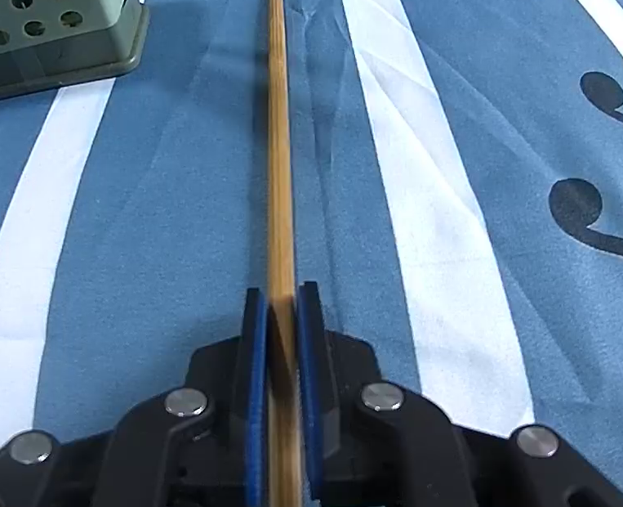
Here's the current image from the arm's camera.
Of the darker chopstick near (278,138) and the surface at (505,278), the one sitting further away is the darker chopstick near (278,138).
The real-world distance between the cloth near (528,221) and the surface at (236,61) is approximately 12.9 centimetres.
The estimated depth of the surface at (524,468) from the camera is 6.2 centimetres.
From the lens, the surface at (422,411) is about 7.4 centimetres away.
